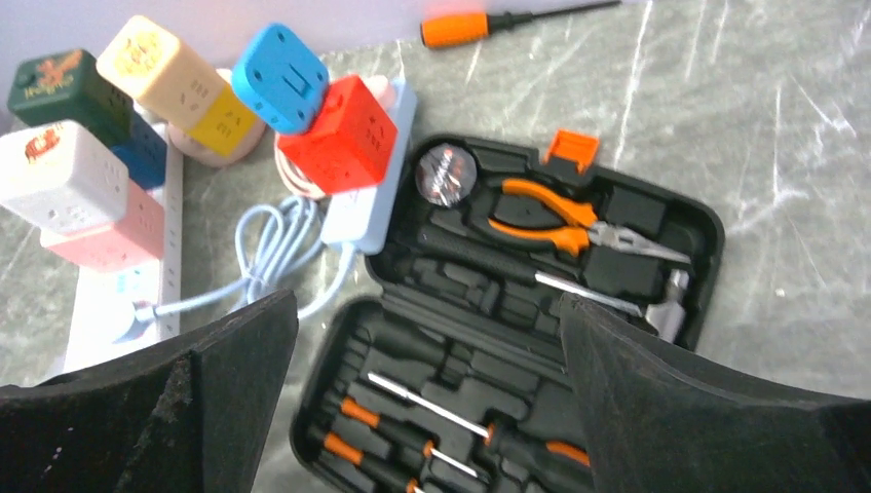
If the camera stays put, does the plug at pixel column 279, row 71 need to go right or left to end up horizontally centred?
right
Vertically in the image, from the plug to the red adapter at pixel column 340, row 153: up or down?
down
As seen from the wrist camera, should the red adapter be pushed left or right so that it lines up with the gripper?
right
